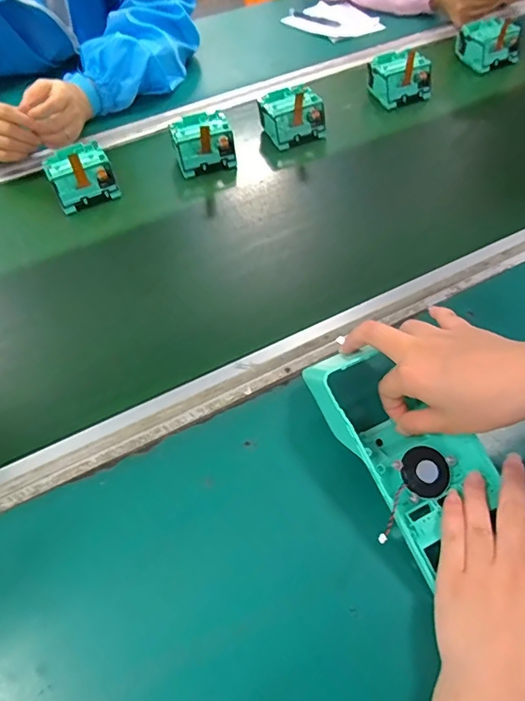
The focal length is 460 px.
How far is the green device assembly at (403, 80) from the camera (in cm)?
66.3
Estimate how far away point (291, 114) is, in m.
0.602
